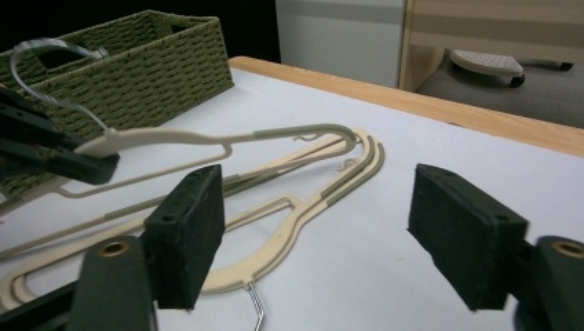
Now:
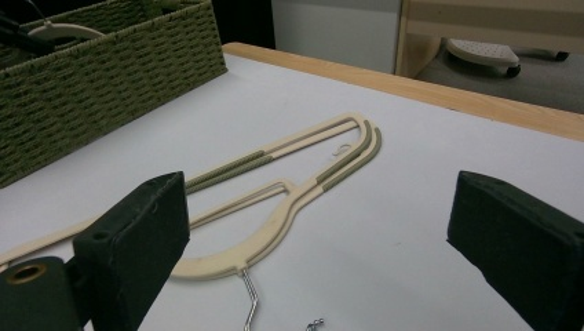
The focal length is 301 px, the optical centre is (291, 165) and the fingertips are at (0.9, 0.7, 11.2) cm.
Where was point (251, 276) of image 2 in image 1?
[258, 290]
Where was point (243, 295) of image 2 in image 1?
[249, 309]
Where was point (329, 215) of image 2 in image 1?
[333, 230]
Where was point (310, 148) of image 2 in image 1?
[316, 163]
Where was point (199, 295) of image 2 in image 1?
[206, 309]
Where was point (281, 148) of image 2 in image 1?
[288, 163]
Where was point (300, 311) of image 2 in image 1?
[306, 324]
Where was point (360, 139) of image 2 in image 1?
[363, 155]
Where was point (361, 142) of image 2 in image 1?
[365, 157]
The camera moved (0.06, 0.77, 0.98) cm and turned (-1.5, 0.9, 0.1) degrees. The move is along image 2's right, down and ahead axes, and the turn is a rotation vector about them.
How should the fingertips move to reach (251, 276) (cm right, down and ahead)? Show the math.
Same point in image 1: (258, 290)
Lens distortion: small
Corrected for the turn = (258, 290) rotated by (1.5, -0.9, -0.1) degrees = (254, 281)
Disparity in y = 281 - 276 = 5 px, too small to triangulate
Estimated depth ≈ 23.8 cm
Right of the camera = (x - centre x) * depth / focal length = (251 - 291) * 23.8 / 301 = -3.2 cm
Down from the camera = (y - centre y) * depth / focal length = (276 - 165) * 23.8 / 301 = 8.8 cm
From the fingertips = (right, down, depth) - fingertips = (-3.2, 8.8, 23.8) - (0.9, 0.7, 11.2) = (-4.1, 8.1, 12.6) cm
Would the fingertips close on that exact spot? no
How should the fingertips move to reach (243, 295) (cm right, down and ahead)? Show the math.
Same point in image 1: (249, 309)
Lens distortion: small
Corrected for the turn = (249, 309) rotated by (1.5, -0.9, -0.1) degrees = (245, 300)
Disparity in y = 300 - 295 = 5 px, too small to triangulate
Estimated depth ≈ 22.7 cm
Right of the camera = (x - centre x) * depth / focal length = (243 - 291) * 22.7 / 301 = -3.6 cm
Down from the camera = (y - centre y) * depth / focal length = (295 - 165) * 22.7 / 301 = 9.8 cm
From the fingertips = (right, down, depth) - fingertips = (-3.6, 9.8, 22.7) - (0.9, 0.7, 11.2) = (-4.5, 9.1, 11.5) cm
Would the fingertips close on that exact spot? no
